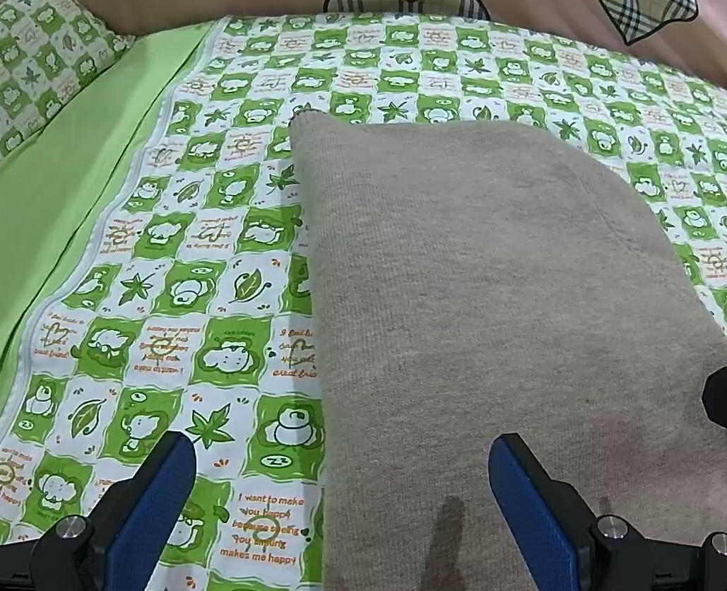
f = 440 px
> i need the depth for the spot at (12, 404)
About 20.1 centimetres from the camera.
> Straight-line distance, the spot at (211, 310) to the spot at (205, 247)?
About 5.5 centimetres.
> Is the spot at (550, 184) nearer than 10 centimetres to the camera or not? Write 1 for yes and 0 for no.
0
